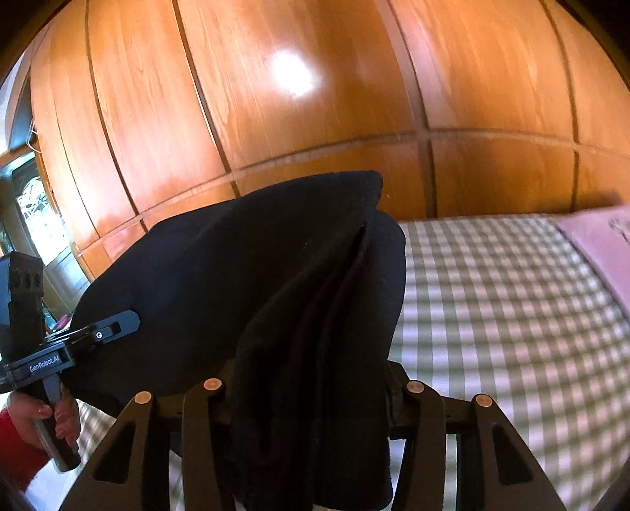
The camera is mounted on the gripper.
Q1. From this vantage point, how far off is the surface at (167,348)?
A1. Approximately 0.131 meters.

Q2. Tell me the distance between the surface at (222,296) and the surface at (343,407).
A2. Just about 0.106 meters.

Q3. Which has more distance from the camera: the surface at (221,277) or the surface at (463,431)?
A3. I'd go with the surface at (221,277).

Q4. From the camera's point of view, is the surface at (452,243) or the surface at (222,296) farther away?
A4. The surface at (452,243) is the farther one.

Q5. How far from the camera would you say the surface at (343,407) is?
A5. The surface at (343,407) sits about 0.066 meters away.

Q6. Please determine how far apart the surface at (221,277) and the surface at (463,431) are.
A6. Close to 0.152 meters.

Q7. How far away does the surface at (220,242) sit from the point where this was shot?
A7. The surface at (220,242) sits about 0.159 meters away.

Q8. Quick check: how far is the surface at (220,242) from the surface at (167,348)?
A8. approx 0.081 meters

